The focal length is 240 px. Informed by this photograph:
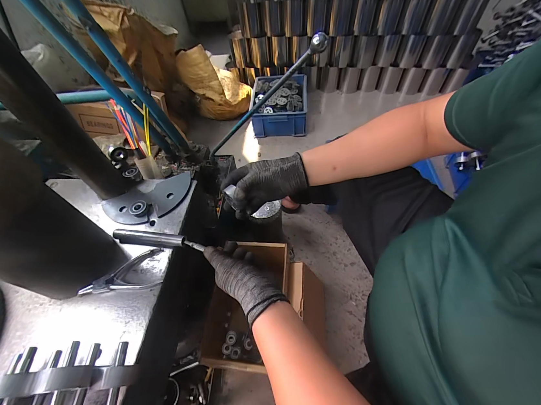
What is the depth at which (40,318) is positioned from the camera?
38.9cm

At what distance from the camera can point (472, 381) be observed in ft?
0.630

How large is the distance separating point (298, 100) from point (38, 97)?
1.197 m

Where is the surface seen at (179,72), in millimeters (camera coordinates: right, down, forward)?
(-456, -655, 1195)

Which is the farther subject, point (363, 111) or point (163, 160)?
point (363, 111)

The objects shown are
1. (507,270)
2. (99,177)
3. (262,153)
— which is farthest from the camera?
(262,153)

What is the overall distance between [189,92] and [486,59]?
1.749 metres

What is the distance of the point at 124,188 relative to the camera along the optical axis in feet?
1.739

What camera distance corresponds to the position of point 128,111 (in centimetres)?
57.6

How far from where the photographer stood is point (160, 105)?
41.79 inches

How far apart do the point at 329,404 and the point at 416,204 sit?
1.237 ft

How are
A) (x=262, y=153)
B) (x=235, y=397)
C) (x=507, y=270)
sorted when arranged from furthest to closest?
(x=262, y=153)
(x=235, y=397)
(x=507, y=270)

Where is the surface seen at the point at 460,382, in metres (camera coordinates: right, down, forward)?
(0.164, 0.155, 0.206)

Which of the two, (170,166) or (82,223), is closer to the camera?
(82,223)

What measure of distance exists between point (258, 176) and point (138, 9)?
1909mm

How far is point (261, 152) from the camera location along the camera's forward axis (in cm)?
128.0

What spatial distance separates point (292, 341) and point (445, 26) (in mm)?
1713

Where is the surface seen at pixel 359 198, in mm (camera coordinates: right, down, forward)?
(212, -10, 565)

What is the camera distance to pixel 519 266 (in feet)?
0.660

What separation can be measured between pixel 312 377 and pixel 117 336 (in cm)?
29.9

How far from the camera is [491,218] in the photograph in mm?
243

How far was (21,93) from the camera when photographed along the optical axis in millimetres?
346

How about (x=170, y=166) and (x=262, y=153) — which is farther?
(x=262, y=153)
